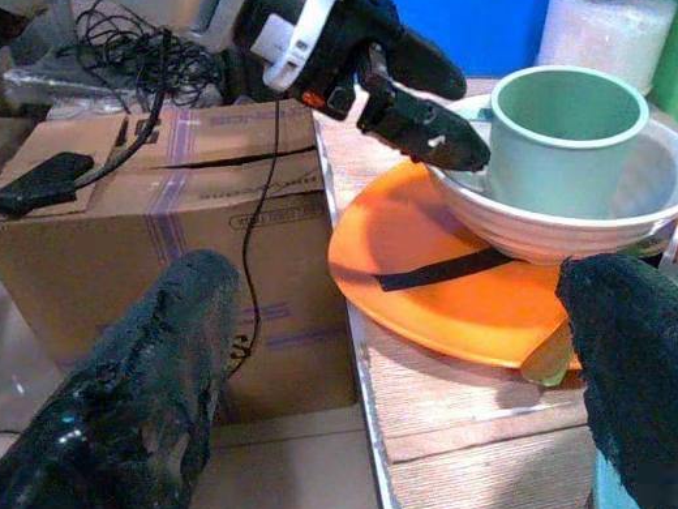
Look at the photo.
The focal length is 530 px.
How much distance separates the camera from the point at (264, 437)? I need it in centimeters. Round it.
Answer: 94 centimeters.
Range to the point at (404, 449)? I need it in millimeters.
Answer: About 231 millimeters from the camera.
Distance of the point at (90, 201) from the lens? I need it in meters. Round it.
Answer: The depth is 0.75 meters.
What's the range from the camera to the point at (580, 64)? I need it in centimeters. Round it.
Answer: It's 46 centimeters away.
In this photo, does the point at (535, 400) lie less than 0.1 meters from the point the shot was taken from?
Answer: no
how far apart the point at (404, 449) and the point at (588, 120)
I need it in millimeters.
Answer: ~213 millimeters
